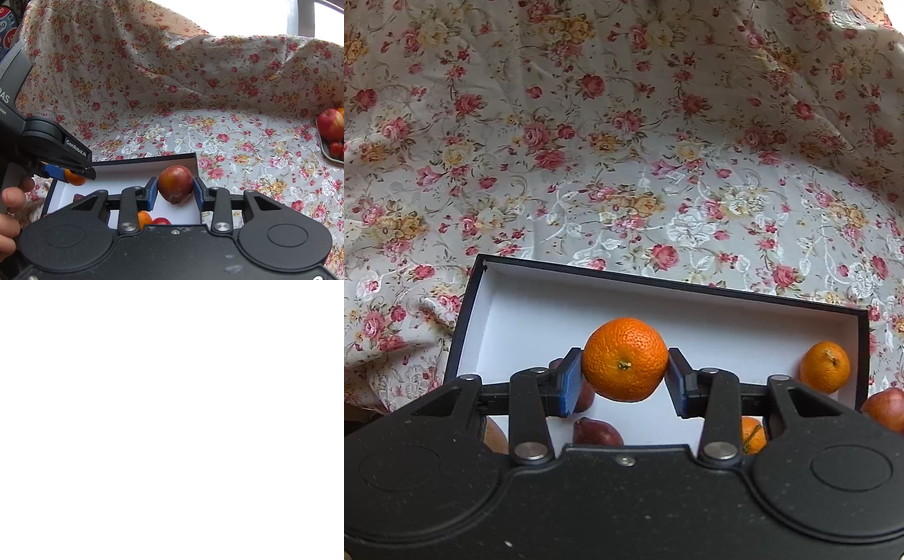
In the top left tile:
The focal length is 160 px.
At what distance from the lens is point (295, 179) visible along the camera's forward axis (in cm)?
22.9

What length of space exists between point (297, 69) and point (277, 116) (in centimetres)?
13.5

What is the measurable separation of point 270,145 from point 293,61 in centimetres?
21.4

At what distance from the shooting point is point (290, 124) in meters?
0.321

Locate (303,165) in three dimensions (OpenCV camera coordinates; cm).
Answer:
(24.8, 4.8, 24.1)

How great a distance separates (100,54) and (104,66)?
0.122 feet

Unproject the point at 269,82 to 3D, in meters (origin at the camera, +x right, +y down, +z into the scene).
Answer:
(0.220, -0.140, 0.320)

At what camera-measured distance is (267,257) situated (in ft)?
0.116

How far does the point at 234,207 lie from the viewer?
8.8 cm

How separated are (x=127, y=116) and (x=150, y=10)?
0.313m

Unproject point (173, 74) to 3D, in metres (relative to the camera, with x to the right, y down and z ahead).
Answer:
(-0.009, -0.177, 0.400)

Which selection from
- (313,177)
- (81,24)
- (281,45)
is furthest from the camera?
(81,24)

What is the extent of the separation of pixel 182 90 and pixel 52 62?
1.334ft

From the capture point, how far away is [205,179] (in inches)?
10.85

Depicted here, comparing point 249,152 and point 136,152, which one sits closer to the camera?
point 249,152

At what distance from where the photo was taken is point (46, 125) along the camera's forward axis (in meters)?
0.098

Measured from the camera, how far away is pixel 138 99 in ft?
1.454

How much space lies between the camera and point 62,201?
286mm

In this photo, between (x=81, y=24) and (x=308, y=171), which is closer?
(x=308, y=171)

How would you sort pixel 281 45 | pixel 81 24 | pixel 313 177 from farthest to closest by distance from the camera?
pixel 81 24
pixel 281 45
pixel 313 177

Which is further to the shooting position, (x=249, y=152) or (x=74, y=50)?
(x=74, y=50)

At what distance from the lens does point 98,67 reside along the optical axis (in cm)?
38.4

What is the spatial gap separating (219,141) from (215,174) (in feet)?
0.274
